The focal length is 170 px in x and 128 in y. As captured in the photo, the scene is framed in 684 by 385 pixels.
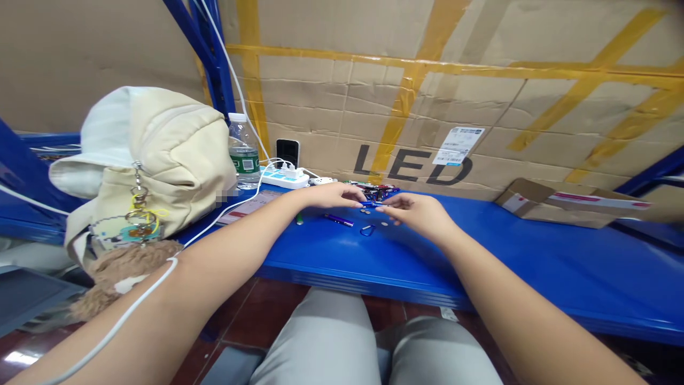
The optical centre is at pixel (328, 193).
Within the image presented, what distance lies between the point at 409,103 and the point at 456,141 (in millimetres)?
181

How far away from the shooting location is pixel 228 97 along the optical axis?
42.5cm

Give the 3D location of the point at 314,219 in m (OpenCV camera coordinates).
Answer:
(-0.028, 0.070, 0.339)

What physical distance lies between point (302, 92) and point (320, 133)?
0.129 m

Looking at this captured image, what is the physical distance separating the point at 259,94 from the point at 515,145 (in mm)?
674

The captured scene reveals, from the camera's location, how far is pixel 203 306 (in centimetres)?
17.6

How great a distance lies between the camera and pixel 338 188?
310 mm

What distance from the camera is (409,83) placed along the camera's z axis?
0.376m

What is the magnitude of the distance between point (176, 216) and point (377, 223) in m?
0.332

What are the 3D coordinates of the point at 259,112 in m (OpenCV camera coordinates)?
(-0.190, -0.292, 0.462)

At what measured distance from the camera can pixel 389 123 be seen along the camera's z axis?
44.0 cm

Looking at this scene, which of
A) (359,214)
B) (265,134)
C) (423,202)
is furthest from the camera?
(265,134)

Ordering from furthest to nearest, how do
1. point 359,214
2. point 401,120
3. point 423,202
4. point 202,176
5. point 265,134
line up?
point 265,134
point 401,120
point 359,214
point 423,202
point 202,176

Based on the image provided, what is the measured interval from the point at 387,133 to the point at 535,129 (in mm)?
337

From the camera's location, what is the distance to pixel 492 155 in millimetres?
455

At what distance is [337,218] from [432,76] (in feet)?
1.503

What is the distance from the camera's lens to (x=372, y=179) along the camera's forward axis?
0.552 m

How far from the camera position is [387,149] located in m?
0.488

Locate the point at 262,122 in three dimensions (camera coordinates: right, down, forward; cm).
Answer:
(-18.8, -26.6, 47.8)

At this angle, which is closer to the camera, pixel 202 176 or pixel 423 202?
pixel 202 176

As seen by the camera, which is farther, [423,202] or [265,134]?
[265,134]

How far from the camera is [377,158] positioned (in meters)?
0.507
